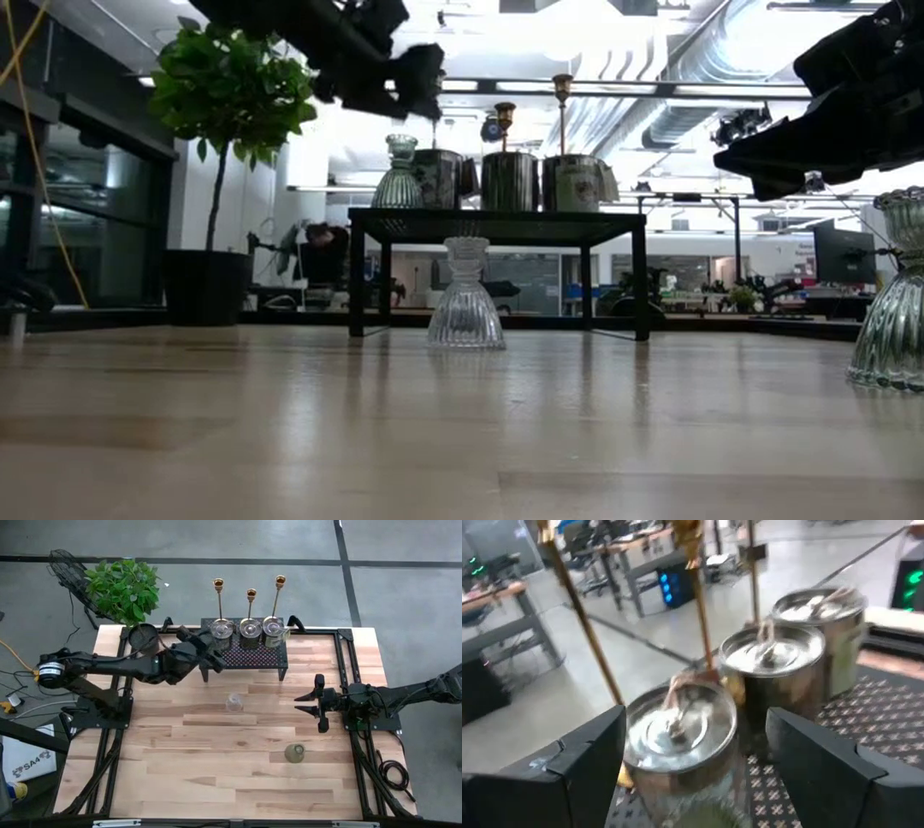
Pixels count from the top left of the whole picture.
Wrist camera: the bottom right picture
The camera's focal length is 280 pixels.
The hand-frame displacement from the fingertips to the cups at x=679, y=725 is 0.6 cm to the left, 2.9 cm down and 4.9 cm forward.
